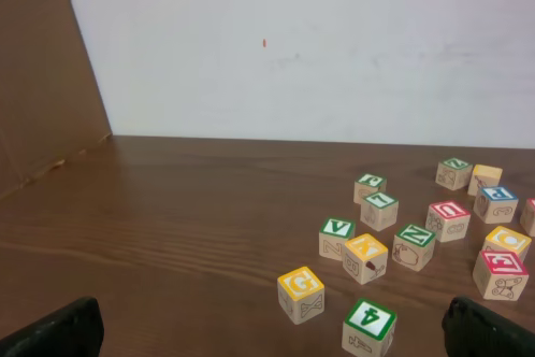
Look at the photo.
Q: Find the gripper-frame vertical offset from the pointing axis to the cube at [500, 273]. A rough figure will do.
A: The up/down move of the end effector in its own frame that lines it up with the cube at [500, 273] is 11 cm down.
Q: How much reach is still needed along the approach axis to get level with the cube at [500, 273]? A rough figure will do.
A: About 16 cm along the axis.
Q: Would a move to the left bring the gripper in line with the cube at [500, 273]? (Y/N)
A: N
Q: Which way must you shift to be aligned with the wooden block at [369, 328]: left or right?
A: I'm going with right.
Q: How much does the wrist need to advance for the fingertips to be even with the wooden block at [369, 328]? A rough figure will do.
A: That'd be 11 cm.
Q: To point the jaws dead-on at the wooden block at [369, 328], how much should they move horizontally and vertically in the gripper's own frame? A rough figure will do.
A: The gripper should go 7 cm to the right and 12 cm down.
